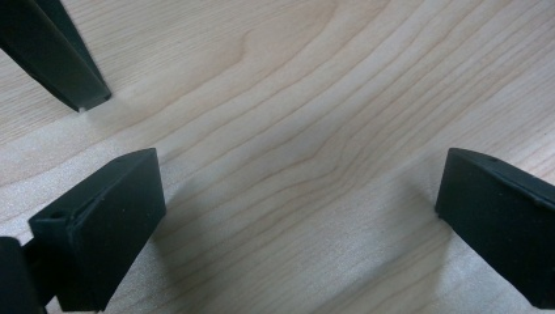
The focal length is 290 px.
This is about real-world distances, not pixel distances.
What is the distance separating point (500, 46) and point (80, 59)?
215 mm

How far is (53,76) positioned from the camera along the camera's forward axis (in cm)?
11.0

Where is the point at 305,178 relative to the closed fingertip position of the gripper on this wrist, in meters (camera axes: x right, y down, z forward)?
(0.003, 0.002, 0.013)

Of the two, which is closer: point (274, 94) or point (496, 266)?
point (496, 266)

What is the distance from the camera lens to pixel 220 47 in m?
0.155

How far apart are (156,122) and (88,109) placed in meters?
0.033

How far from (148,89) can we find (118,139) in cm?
2.9

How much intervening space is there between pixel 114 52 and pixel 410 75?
0.159 m

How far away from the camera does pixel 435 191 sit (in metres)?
0.126

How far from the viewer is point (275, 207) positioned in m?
0.121

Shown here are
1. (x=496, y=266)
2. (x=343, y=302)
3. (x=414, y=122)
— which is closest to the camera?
(x=496, y=266)

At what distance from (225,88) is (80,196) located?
3.70 inches

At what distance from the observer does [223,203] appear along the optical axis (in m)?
0.121

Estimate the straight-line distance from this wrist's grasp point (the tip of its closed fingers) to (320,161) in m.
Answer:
0.020

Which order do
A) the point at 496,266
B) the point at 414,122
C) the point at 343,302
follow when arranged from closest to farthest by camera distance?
1. the point at 496,266
2. the point at 343,302
3. the point at 414,122

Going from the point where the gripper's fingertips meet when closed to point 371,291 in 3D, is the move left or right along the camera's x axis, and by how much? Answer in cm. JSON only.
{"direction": "right", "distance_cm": 2.7}

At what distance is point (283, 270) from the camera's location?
0.366 feet

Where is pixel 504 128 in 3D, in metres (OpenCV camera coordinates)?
(0.112, -0.014, 0.140)

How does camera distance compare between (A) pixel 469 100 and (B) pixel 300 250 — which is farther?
(A) pixel 469 100

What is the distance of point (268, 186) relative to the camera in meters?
0.125

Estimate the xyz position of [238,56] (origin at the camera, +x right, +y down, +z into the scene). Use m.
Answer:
(-0.021, -0.054, 0.153)

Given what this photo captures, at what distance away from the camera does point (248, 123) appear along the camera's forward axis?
13.7 centimetres

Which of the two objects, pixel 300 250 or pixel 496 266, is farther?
pixel 300 250

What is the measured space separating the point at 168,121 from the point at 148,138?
12mm

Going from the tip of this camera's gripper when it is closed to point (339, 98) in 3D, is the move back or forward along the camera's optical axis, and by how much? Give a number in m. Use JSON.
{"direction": "forward", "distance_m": 0.031}

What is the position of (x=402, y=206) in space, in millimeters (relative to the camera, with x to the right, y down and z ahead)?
(54, 21, 123)

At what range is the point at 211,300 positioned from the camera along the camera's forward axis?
10.7 cm
